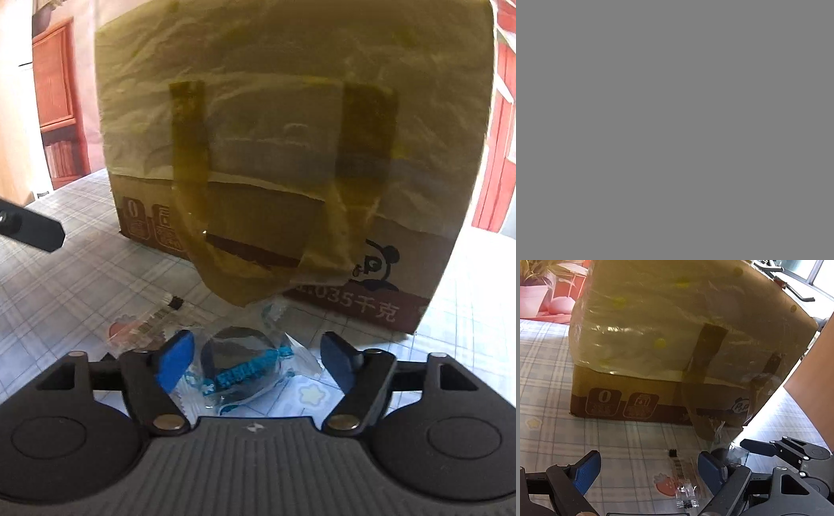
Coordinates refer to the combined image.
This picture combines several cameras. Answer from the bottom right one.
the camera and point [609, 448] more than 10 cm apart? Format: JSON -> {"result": true}
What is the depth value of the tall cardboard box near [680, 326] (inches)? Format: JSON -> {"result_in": 7.2}
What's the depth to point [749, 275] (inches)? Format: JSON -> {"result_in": 6.5}
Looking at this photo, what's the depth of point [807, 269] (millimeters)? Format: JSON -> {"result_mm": 1281}
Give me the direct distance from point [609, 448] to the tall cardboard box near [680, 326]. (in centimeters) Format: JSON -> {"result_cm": 14.9}
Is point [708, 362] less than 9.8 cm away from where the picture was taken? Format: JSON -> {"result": false}
